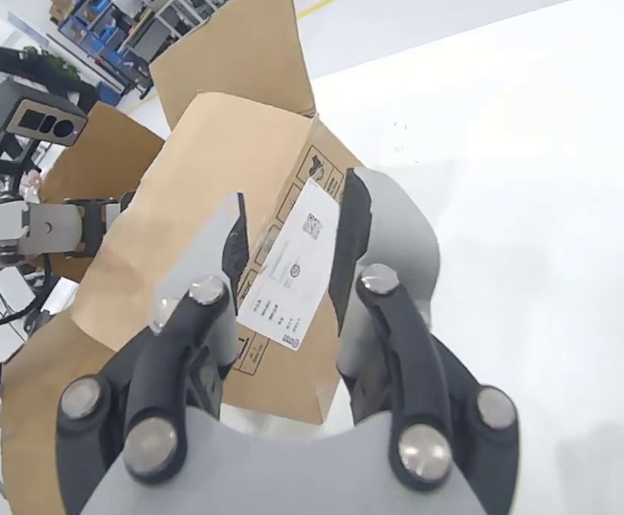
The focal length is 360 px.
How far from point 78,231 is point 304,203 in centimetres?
18.5

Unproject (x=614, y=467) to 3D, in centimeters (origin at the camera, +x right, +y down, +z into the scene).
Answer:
(17.6, 12.3, 21.9)

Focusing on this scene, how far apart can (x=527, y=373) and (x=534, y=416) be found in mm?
28

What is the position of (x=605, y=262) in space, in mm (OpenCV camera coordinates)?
(210, 5, 259)

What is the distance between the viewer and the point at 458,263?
333 mm

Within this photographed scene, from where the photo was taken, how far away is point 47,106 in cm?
26.3

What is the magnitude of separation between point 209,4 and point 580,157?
553.9 centimetres

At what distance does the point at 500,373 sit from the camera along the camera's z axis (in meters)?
0.279

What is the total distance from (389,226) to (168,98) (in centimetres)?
44.4

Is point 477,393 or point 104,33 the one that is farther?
point 104,33

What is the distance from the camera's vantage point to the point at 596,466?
22.5 cm

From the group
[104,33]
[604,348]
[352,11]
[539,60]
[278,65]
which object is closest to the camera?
[604,348]

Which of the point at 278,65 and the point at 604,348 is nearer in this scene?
the point at 604,348

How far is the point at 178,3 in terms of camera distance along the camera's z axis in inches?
173.54

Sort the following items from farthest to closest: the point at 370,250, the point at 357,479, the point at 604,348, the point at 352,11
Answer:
the point at 352,11 → the point at 604,348 → the point at 370,250 → the point at 357,479

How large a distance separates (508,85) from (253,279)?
34.4 centimetres

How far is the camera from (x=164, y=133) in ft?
10.993

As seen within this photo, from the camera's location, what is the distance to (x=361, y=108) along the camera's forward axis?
525 mm

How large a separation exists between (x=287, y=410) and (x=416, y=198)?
9.55 inches

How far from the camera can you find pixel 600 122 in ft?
0.962

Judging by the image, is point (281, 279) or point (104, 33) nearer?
point (281, 279)

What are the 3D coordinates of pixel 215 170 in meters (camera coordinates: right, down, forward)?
(-0.073, -0.065, 0.264)

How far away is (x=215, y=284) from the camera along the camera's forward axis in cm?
8.3
